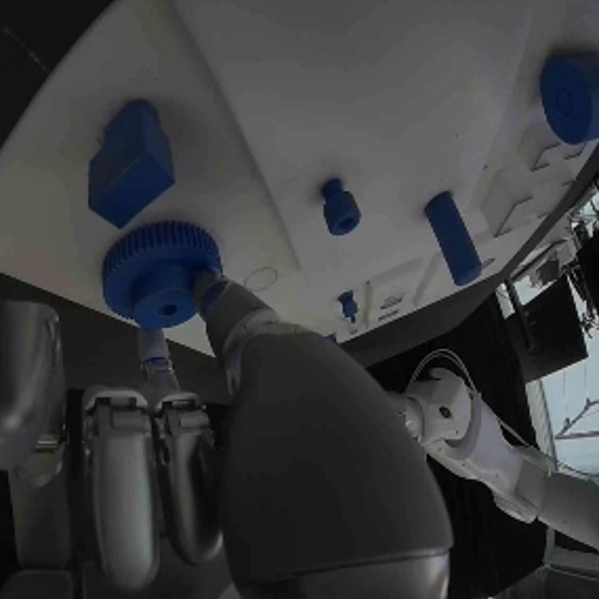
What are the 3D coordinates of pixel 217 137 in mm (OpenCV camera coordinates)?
(-26, -46, 91)

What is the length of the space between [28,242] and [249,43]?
0.334 ft

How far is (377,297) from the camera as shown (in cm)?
26.1

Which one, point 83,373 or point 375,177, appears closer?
point 375,177

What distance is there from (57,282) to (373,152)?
14.6 centimetres

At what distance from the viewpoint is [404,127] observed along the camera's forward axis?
0.10 meters

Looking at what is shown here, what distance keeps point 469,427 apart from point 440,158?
423 millimetres

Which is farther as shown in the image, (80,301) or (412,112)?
(80,301)

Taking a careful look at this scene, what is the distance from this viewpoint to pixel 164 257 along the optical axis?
0.365 feet

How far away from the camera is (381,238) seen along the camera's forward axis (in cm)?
16.1

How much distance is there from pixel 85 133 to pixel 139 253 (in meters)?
0.05

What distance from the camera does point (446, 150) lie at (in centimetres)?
11.5

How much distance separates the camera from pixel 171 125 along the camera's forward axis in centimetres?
7.9

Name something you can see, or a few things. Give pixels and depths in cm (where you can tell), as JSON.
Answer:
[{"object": "board", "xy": [360, 47]}, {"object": "blue block", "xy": [131, 162], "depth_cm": 5.7}, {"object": "wheel", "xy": [164, 270], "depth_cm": 11.4}]

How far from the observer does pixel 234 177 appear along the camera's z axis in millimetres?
108

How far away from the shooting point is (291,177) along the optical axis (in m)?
0.10

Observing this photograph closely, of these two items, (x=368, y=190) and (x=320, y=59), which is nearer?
(x=320, y=59)

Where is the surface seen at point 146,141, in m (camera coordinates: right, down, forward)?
(-0.035, -0.032, 0.058)
